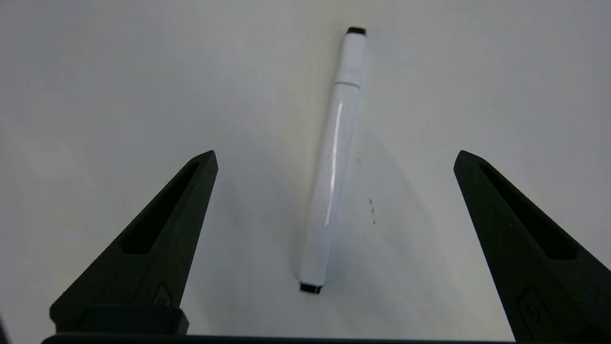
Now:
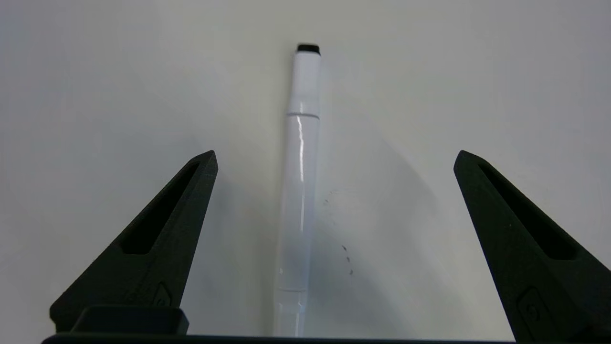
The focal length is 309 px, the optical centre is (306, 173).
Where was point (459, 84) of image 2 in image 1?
[479, 78]
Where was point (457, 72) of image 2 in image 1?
[478, 67]
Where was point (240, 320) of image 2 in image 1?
[264, 254]
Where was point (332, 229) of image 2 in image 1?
[350, 190]
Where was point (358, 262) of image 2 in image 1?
[369, 220]
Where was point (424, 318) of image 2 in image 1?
[423, 277]
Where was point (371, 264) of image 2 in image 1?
[380, 224]
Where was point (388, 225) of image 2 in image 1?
[400, 193]
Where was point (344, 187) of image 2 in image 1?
[364, 157]
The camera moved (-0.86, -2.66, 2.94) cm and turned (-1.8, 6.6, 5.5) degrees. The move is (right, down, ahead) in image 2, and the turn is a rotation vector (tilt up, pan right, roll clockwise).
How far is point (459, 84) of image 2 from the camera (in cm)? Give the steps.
In image 1: (479, 78)
Lens distortion: small
Corrected for the turn = (479, 78) rotated by (1.8, -6.6, -5.5) degrees = (427, 59)
Parallax in x = 427 - 459 = -32 px
Pixels from centre = 427 - 306 = 121 px
Depth = (focal length * move right - pixels from centre * move ahead) / parallax = (309 * (-0.86) - 121 * 2.94) / (-32) = (-265.74 - 355.74) / (-32) = -621.48 / (-32) = 19.4 cm
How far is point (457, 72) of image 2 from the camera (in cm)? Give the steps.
In image 1: (478, 67)
Lens distortion: small
Corrected for the turn = (478, 67) rotated by (1.8, -6.6, -5.5) degrees = (425, 48)
Parallax in x = 425 - 457 = -32 px
Pixels from centre = 425 - 306 = 119 px
Depth = (focal length * move right - pixels from centre * move ahead) / parallax = (309 * (-0.86) - 119 * 2.94) / (-32) = (-265.74 - 349.86) / (-32) = -615.6 / (-32) = 19.2 cm
